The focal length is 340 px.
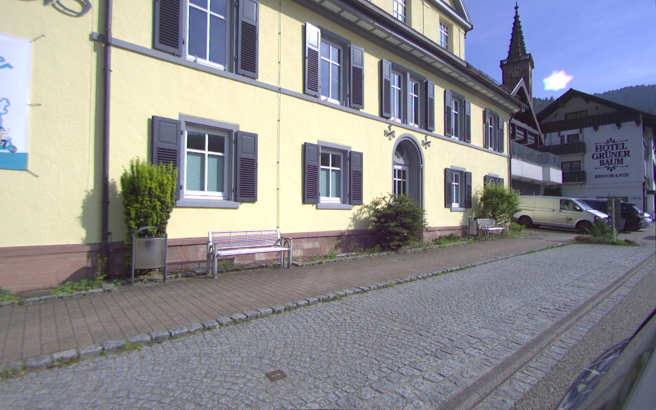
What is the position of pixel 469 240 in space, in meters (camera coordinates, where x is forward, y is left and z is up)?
(12.57, -5.43, -1.39)

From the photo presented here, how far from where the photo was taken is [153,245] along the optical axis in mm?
5555

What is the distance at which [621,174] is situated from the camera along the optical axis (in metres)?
32.7

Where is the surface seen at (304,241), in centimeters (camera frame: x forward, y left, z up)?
(892, 49, -103)

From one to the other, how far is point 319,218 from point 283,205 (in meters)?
1.25

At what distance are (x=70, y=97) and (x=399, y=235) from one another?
8152 millimetres

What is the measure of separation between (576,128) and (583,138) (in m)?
1.20

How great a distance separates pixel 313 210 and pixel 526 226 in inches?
667

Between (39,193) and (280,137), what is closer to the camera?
(39,193)

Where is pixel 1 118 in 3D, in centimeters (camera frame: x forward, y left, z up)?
(517, 491, 122)

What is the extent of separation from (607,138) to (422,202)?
3455cm

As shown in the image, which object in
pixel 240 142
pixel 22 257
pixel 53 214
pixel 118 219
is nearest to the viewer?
pixel 22 257

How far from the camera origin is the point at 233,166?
303 inches

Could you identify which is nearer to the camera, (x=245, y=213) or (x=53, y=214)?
(x=53, y=214)

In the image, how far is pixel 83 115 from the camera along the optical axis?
5.87m

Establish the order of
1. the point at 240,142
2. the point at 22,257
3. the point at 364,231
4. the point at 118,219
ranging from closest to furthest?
the point at 22,257 → the point at 118,219 → the point at 240,142 → the point at 364,231

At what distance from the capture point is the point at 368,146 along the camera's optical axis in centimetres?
1073

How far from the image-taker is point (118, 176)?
6.20 metres

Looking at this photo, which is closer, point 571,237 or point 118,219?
point 118,219

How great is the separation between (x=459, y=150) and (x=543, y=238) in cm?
488

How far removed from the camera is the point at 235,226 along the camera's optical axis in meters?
7.69

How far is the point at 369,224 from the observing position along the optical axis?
10.7 meters

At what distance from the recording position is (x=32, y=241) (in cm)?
540
